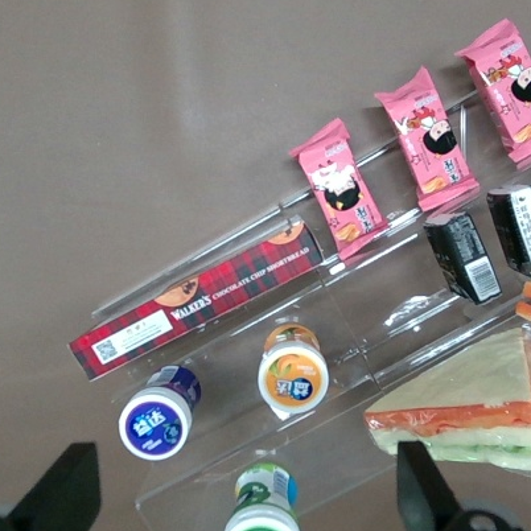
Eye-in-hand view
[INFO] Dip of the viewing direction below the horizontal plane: 83 degrees
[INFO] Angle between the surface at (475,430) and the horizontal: 46 degrees
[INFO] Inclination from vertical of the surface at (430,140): 89 degrees
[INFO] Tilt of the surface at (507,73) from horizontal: 2 degrees
